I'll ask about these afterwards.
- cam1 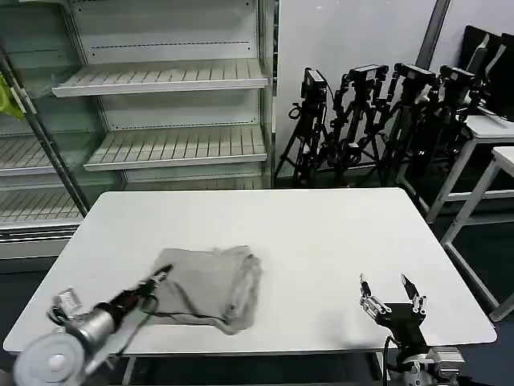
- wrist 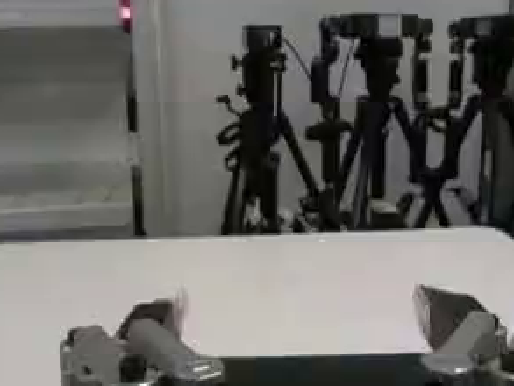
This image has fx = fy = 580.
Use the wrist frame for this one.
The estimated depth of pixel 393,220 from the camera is 1.31 m.
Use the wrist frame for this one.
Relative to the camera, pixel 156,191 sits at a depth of 1.47 m.
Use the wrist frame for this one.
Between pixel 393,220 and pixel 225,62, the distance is 0.66 m.
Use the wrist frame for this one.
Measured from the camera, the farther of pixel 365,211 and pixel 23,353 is pixel 365,211.
